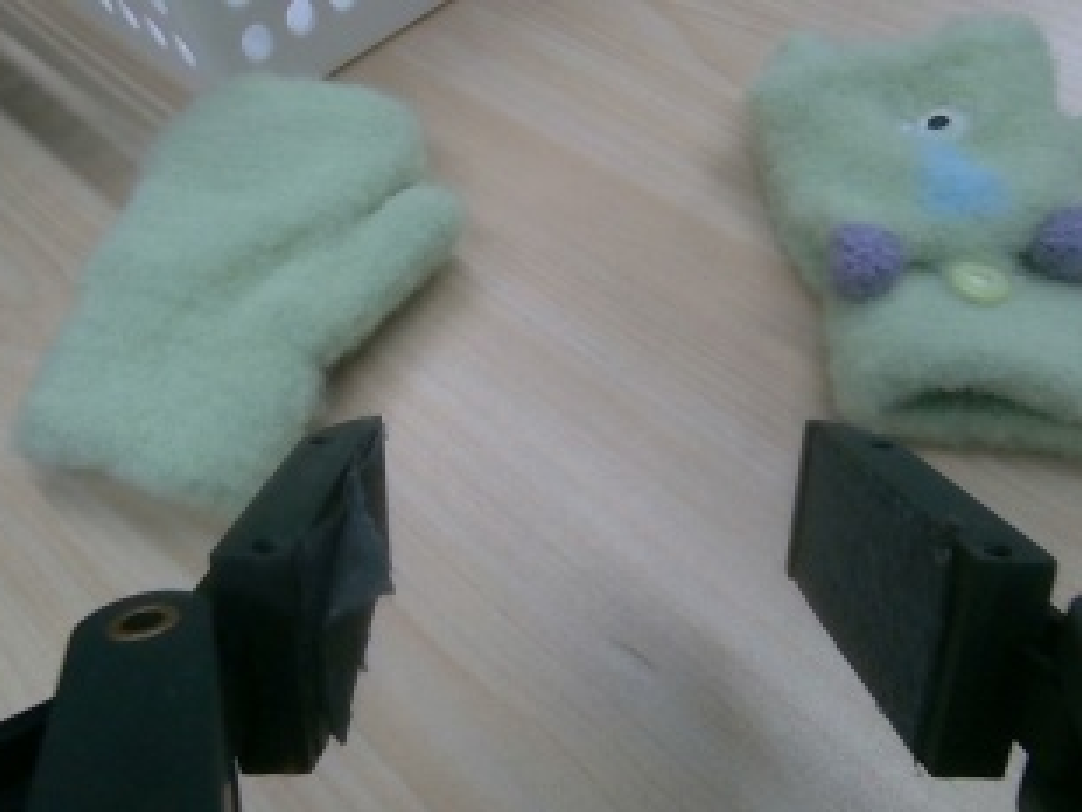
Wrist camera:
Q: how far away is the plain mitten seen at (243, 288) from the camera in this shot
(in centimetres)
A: It's roughly 15.9 centimetres from the lens.
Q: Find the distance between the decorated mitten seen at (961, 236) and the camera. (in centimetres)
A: It's roughly 15.6 centimetres from the lens.
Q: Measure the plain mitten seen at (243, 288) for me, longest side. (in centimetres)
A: Best guess, 10.9 centimetres.
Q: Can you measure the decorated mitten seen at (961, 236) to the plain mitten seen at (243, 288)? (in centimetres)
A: Best guess: 14.9 centimetres.
